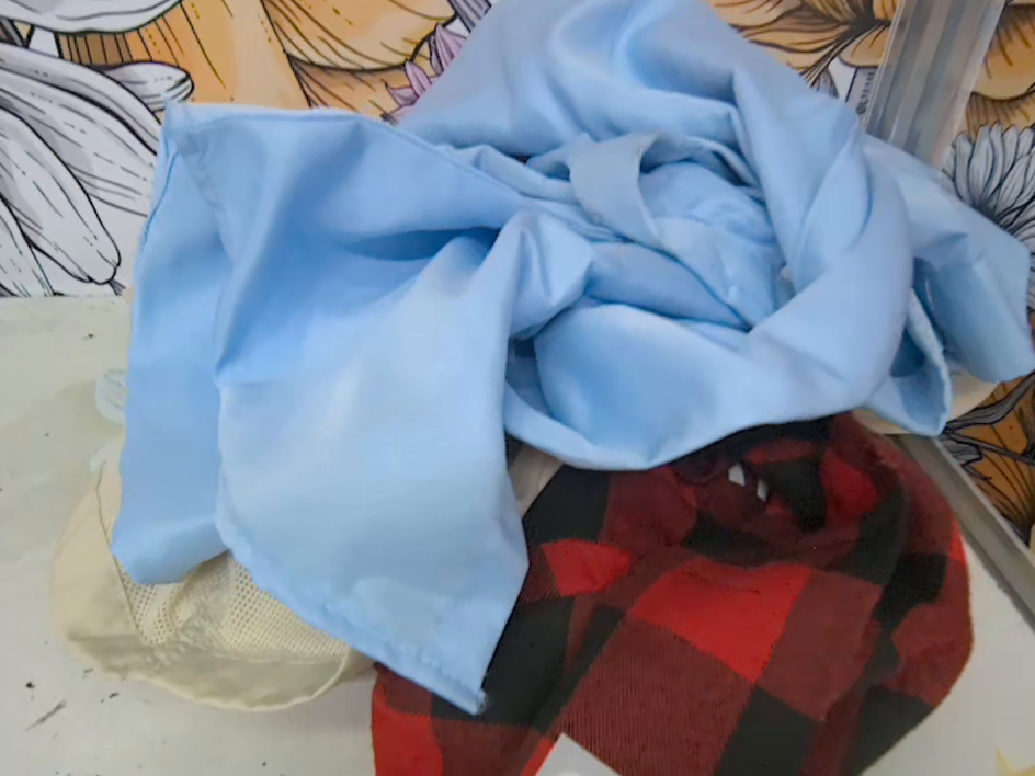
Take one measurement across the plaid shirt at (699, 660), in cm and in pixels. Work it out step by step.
Actual span: about 17.7 cm
Edges: (372, 729), (967, 605)
Span in the image = sqrt((967 - 372)^2 + (729 - 605)^2) = 608 px
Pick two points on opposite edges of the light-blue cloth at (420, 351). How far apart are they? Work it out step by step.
Actual span: about 27.8 cm
Edges: (113, 538), (835, 100)
Span in the image = sqrt((835 - 113)^2 + (538 - 100)^2) = 844 px
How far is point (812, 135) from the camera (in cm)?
25.9
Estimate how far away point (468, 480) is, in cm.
17.8
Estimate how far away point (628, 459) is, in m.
0.183
